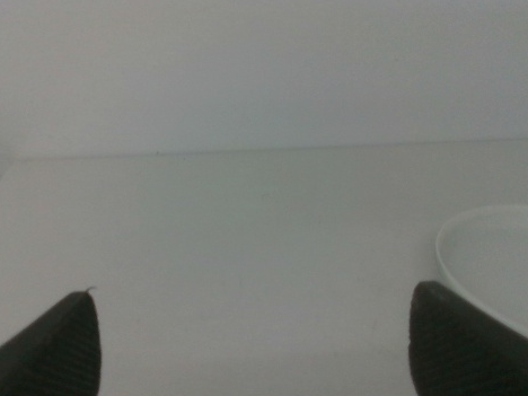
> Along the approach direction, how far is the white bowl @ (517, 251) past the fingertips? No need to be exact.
284 millimeters
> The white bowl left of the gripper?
no
